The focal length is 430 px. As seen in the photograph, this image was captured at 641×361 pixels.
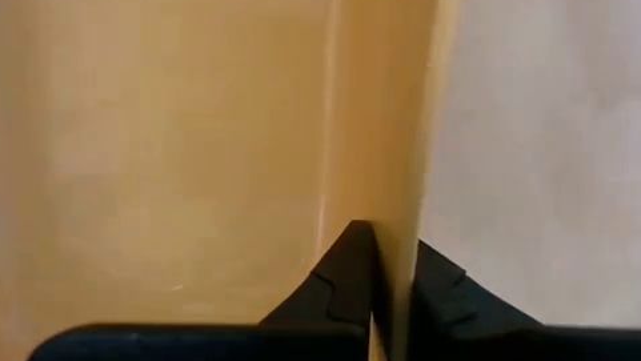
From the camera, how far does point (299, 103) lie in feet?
0.542

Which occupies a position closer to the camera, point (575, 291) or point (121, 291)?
point (121, 291)

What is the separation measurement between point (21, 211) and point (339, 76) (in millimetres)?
127

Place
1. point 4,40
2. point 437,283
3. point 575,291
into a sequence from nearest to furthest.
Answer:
point 437,283
point 4,40
point 575,291

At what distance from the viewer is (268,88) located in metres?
0.162

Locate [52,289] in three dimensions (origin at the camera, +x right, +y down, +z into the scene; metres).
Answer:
(-0.101, 0.041, 0.166)

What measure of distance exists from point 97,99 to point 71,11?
0.100 feet

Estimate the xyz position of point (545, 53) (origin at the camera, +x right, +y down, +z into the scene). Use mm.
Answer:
(103, -58, 190)

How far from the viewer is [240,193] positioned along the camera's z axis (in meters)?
0.168

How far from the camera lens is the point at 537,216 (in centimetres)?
20.2

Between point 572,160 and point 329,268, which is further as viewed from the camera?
point 572,160

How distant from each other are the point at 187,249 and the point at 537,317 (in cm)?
17.0

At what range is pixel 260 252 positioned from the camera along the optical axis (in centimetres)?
17.4

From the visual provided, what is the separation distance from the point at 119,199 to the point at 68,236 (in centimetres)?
2.3

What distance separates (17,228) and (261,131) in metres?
0.095

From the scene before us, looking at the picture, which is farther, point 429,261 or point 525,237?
point 525,237

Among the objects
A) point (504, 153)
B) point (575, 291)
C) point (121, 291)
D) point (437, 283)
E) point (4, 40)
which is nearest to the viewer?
point (437, 283)

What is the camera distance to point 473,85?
183mm

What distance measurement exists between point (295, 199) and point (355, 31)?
0.226ft

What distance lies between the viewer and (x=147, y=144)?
16.0 centimetres

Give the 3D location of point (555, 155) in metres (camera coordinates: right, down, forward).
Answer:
(0.111, -0.012, 0.200)

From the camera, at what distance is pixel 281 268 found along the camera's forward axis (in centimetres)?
17.7

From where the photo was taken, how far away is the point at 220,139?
0.163 meters
